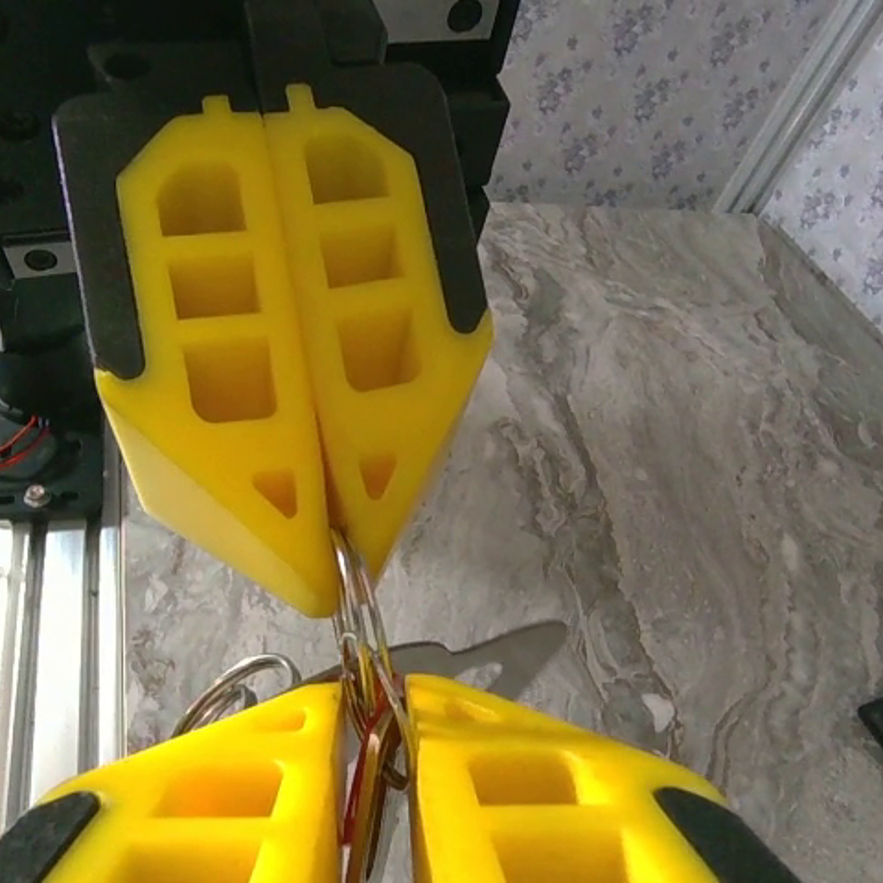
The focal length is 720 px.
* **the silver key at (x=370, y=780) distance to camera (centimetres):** 8.3
